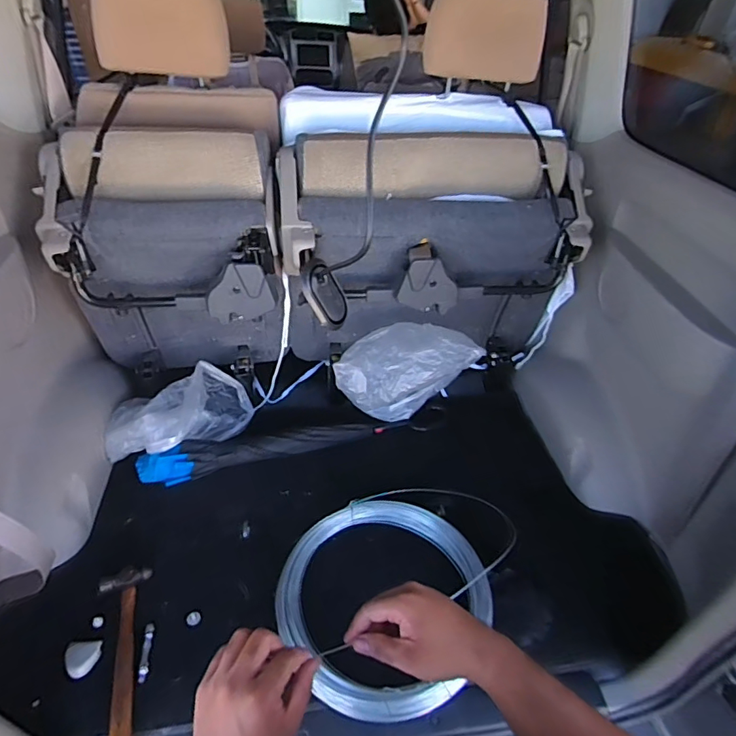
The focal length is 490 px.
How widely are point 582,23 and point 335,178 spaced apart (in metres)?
0.725

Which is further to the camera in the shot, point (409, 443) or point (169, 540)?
point (409, 443)

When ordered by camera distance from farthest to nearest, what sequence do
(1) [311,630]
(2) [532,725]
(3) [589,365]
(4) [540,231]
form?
(3) [589,365] → (4) [540,231] → (1) [311,630] → (2) [532,725]

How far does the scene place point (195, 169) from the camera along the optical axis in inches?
41.93

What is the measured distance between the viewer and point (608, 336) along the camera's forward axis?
3.906ft

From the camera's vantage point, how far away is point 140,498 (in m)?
1.160

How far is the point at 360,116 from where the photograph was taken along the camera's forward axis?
1160 mm

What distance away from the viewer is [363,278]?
1.206 m

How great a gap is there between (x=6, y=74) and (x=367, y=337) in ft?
3.210

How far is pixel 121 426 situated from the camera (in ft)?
3.870

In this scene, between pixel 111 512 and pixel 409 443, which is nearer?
pixel 111 512

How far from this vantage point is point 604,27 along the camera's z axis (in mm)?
1134

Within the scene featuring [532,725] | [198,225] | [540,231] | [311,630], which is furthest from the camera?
[540,231]

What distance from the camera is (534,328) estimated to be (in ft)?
4.856

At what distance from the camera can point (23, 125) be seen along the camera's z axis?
111.6 cm

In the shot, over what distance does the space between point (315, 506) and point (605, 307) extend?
2.798ft

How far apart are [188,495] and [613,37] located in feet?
4.839

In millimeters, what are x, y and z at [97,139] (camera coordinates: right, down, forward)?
(-567, -479, 1024)

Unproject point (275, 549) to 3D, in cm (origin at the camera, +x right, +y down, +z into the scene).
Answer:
(-20.5, 40.0, 108.1)

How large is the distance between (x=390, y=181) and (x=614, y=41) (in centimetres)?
61.9

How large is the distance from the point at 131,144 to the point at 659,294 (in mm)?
1157

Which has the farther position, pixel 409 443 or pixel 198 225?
pixel 409 443

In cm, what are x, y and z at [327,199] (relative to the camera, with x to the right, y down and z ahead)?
(-8.9, -36.9, 107.4)
